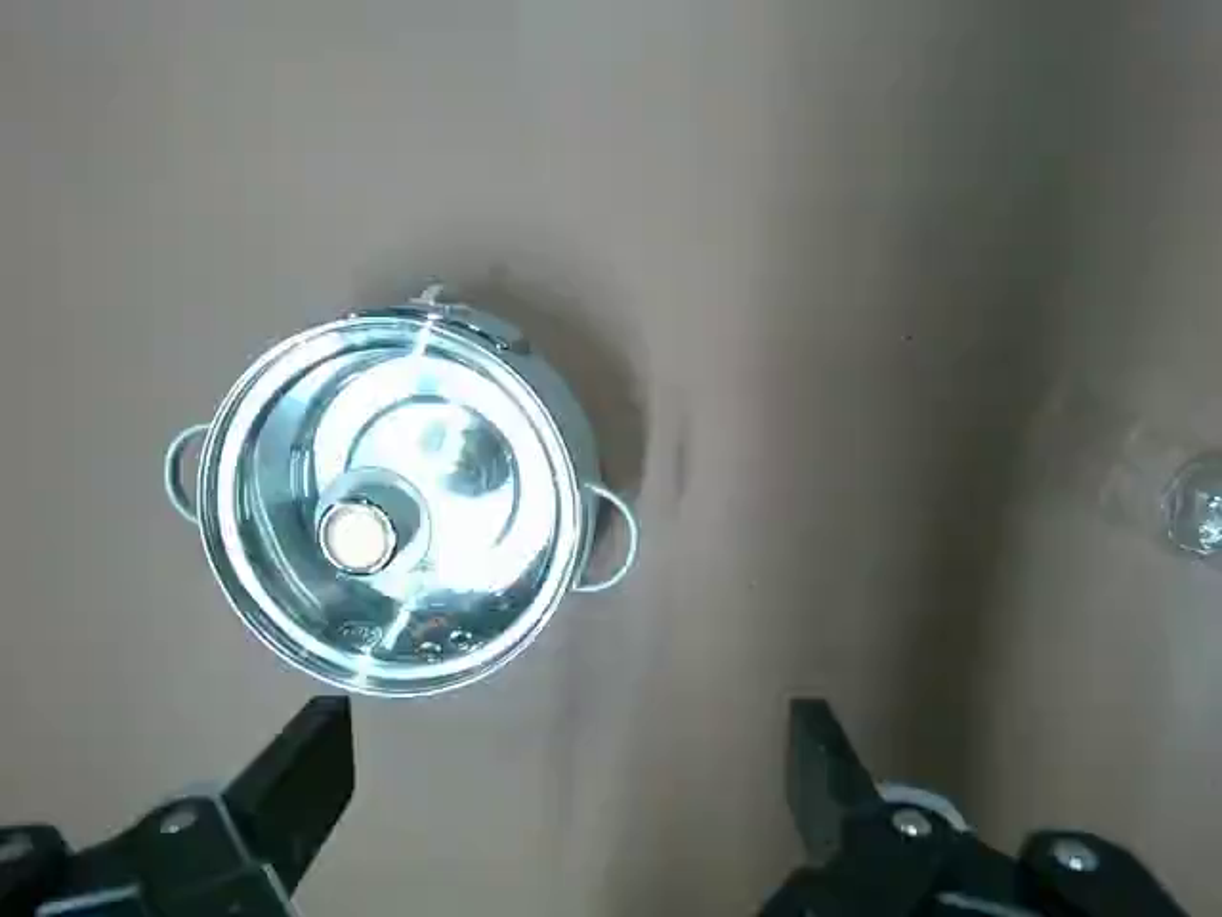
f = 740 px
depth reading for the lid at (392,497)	429 mm
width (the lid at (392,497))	243 mm
